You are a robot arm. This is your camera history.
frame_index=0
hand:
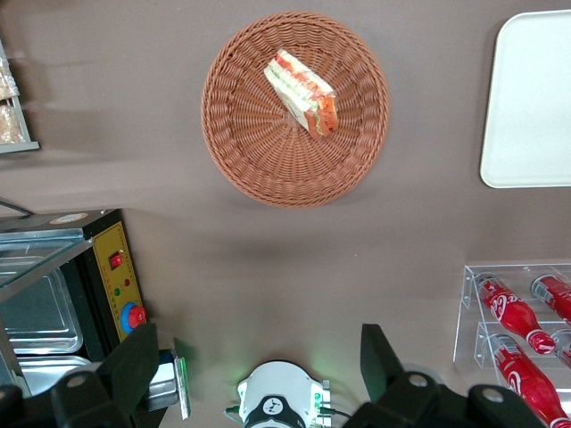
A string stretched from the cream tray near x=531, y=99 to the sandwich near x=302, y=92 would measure 37.8 cm.
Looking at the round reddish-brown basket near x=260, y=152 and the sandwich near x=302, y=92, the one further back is the round reddish-brown basket.
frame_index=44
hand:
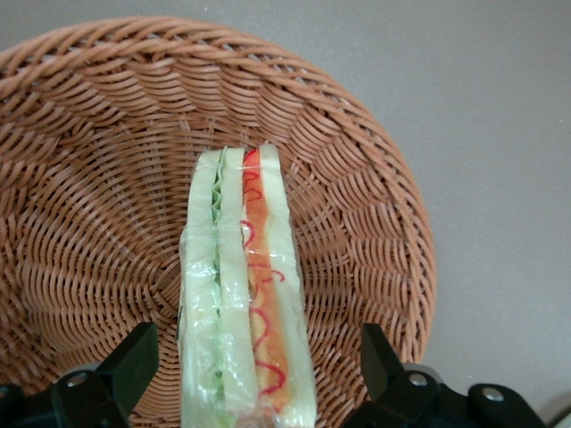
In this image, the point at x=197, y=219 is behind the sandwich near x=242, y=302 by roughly 3.0 cm.
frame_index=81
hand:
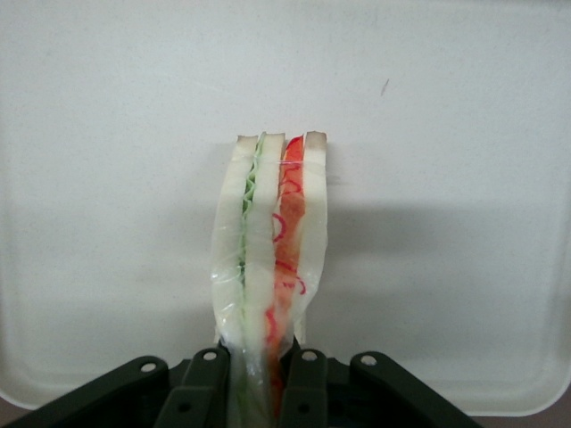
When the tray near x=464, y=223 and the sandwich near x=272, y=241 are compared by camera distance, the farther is the tray.
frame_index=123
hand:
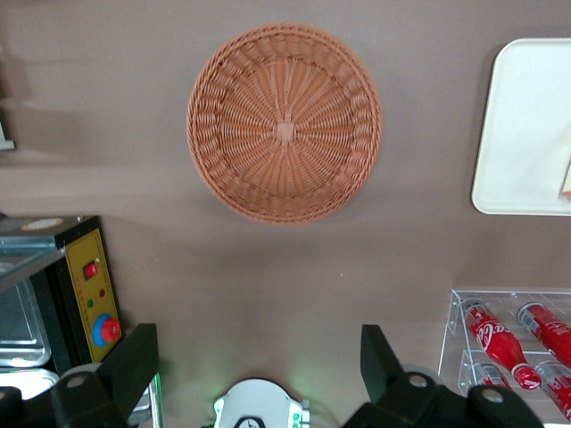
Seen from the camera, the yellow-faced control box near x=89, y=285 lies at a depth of 58.9 cm.
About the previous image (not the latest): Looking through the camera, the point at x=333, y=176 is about 20.9 cm away.
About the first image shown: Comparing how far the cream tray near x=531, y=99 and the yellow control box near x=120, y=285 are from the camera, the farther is the yellow control box.
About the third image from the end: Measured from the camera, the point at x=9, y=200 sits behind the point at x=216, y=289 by 5.7 cm.
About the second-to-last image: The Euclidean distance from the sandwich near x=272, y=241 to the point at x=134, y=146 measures 12.3 cm.
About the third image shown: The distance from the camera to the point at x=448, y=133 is 20.7 cm.
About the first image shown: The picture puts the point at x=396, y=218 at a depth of 62.8 cm.
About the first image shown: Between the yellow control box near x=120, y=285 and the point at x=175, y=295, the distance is 11.4 cm.
